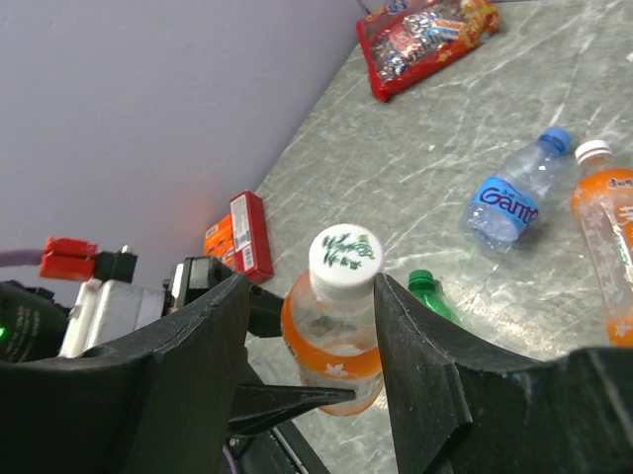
**Between pixel (439, 368) and pixel (316, 25), how much farther out is the latter? Give it in cm. No need to be exact.**
73 cm

**What's the distance to pixel (283, 202) from the camera position? Give it in cm. No need to be exact.**
74 cm

**Do you think pixel (306, 109) or pixel (389, 333) is closer to the camera?**
Pixel (389, 333)

**Need depth of pixel (236, 422) from the camera. Give it in cm. No need to be exact.**
24 cm

**i need the depth for pixel (245, 120)
Give it in cm. No need to be exact.**
77 cm

